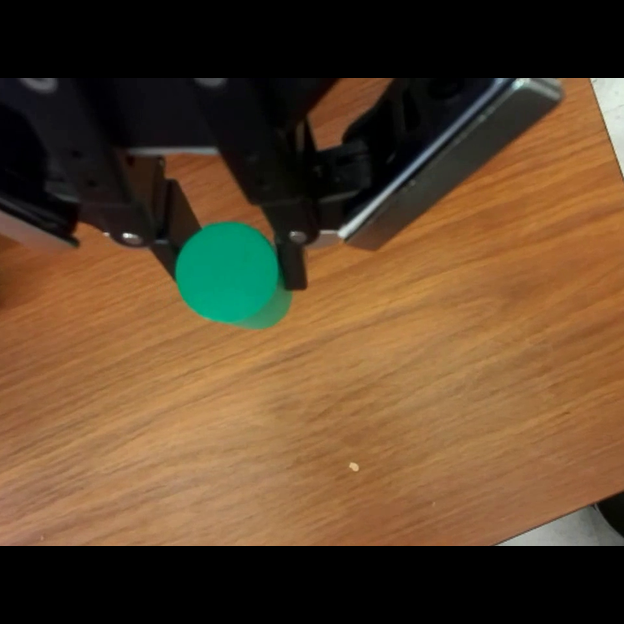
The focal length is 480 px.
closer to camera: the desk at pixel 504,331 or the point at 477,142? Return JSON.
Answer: {"value": "point at 477,142"}
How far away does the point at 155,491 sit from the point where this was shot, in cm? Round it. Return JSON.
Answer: {"value_cm": 25}
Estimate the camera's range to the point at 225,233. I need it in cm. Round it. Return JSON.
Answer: {"value_cm": 14}
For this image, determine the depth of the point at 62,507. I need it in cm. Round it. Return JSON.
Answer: {"value_cm": 24}
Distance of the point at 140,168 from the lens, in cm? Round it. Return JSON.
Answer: {"value_cm": 11}
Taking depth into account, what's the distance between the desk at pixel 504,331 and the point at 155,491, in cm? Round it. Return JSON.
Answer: {"value_cm": 20}
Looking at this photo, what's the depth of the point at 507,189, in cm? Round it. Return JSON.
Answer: {"value_cm": 24}
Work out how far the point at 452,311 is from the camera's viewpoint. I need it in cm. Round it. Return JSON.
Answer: {"value_cm": 25}
